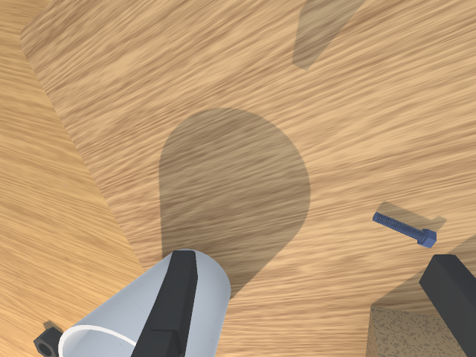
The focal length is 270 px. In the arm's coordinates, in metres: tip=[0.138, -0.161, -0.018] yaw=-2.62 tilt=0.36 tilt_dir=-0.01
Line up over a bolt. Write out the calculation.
Bolt: at (407, 230)
Where the gripper would land: (318, 205)
Gap right in the picture: about 0.049 m
Gap up in the picture: about -0.004 m
Picture right, in the arm's axes = (cos(yaw), sin(yaw)) = (cos(-2.62), sin(-2.62)) = (-0.867, -0.498)
Picture up, in the arm's axes = (-sin(yaw), cos(yaw)) = (0.498, -0.867)
Move = gap right * picture right + gap up * picture up = 0.049 * (-0.867, -0.498) + (-0.004) * (0.498, -0.867) = (-0.044, -0.021) m
New position = tip + move = (0.138, -0.161) + (-0.044, -0.021) = (0.094, -0.182) m
Length of the move = sqrt((-0.044)^2 + (-0.021)^2) = 0.049 m
Lined up already (within 0.02 m)? 0.049 >= 0.02, so no
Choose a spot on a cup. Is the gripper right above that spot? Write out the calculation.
Cup: at (136, 310)
Where the gripper would land: (318, 205)
Gap right in the picture: about -0.086 m
Gap up in the picture: about -0.044 m
Picture right, in the arm's axes = (cos(yaw), sin(yaw)) = (cos(-2.62), sin(-2.62)) = (-0.867, -0.498)
Picture up, in the arm's axes = (-sin(yaw), cos(yaw)) = (0.498, -0.867)
Move = gap right * picture right + gap up * picture up = -0.086 * (-0.867, -0.498) + (-0.044) * (0.498, -0.867) = (0.053, 0.081) m
New position = tip + move = (0.138, -0.161) + (0.053, 0.081) = (0.191, -0.080) m
Length of the move = sqrt(0.053^2 + 0.081^2) = 0.097 m
Lined up (within 0.02 m)? 0.097 >= 0.02, so no
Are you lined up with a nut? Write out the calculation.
Nut: at (49, 341)
Where the gripper would land: (318, 205)
Gap right in the picture: about -0.282 m
Gap up in the picture: about -0.221 m
Picture right, in the arm's axes = (cos(yaw), sin(yaw)) = (cos(-2.62), sin(-2.62)) = (-0.867, -0.498)
Picture up, in the arm's axes = (-sin(yaw), cos(yaw)) = (0.498, -0.867)
Move = gap right * picture right + gap up * picture up = -0.282 * (-0.867, -0.498) + (-0.221) * (0.498, -0.867) = (0.134, 0.332) m
New position = tip + move = (0.138, -0.161) + (0.134, 0.332) = (0.272, 0.171) m
Length of the move = sqrt(0.134^2 + 0.332^2) = 0.358 m
Lined up (within 0.02 m)? 0.358 >= 0.02, so no
